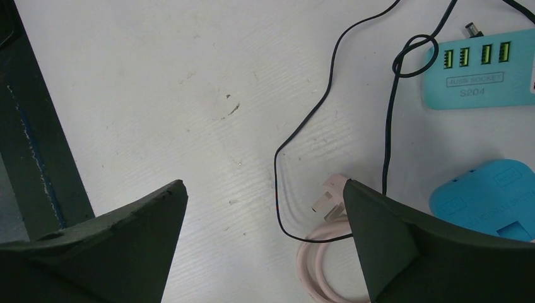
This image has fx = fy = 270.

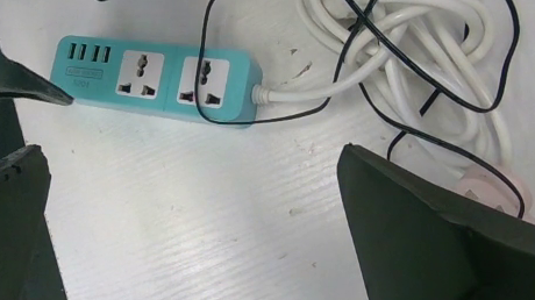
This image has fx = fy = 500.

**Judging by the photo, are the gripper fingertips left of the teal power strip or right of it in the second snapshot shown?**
right

